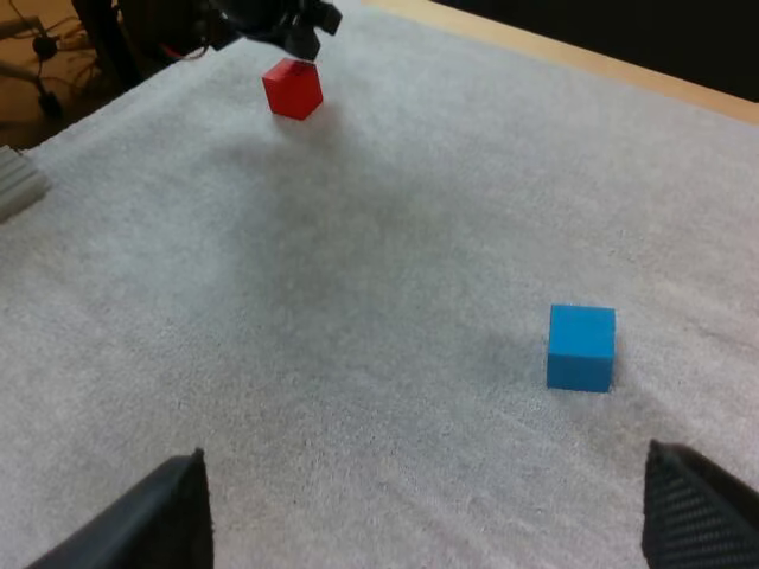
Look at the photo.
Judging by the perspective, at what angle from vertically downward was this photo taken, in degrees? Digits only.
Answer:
43
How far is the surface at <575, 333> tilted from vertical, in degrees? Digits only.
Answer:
89
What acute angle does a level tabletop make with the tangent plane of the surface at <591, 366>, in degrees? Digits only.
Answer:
87
